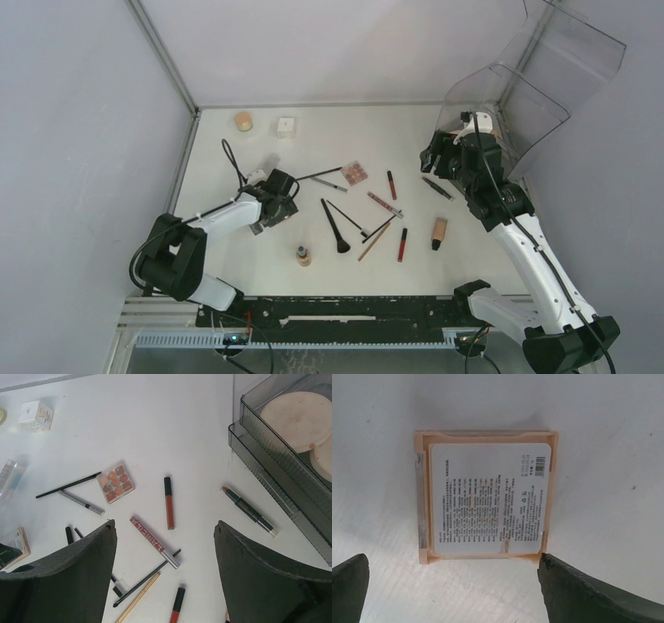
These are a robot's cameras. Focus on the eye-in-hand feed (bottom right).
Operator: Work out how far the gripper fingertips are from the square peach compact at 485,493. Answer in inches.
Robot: 1.6
